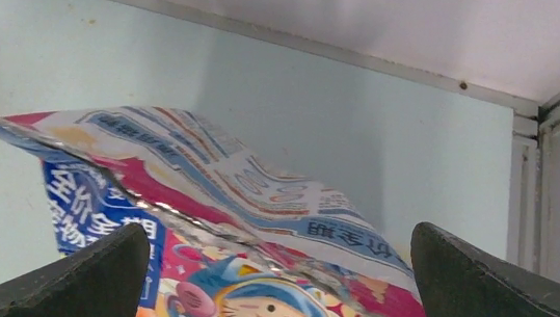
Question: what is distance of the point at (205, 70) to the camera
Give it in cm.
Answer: 55.6 centimetres

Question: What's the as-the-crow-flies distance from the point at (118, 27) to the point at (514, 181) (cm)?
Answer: 53.0 centimetres

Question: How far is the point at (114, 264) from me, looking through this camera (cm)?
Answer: 12.0 centimetres

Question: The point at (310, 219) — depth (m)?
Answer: 0.258 metres

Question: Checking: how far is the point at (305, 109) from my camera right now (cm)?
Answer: 55.0 centimetres

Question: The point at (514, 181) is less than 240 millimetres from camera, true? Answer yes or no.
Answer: no

